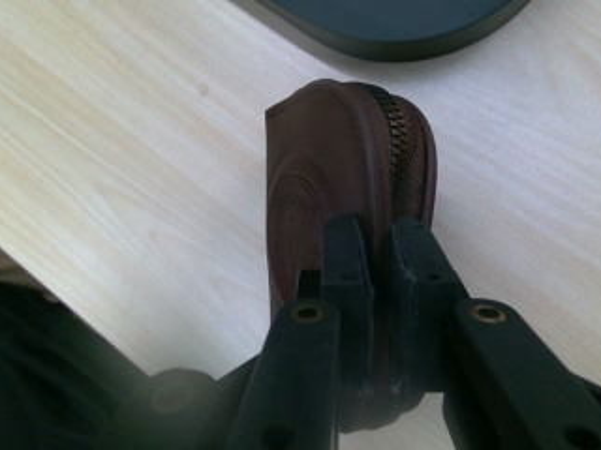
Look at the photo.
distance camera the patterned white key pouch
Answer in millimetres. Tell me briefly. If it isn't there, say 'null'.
null

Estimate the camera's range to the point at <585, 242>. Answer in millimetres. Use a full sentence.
The z-distance from the camera to the point at <585, 242> is 170 mm.

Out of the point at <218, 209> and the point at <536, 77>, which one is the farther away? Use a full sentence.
Checking the point at <218, 209> against the point at <536, 77>, the farther from the camera turns out to be the point at <218, 209>.

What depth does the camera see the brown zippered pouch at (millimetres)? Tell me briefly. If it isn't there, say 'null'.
The depth of the brown zippered pouch is 110 mm.

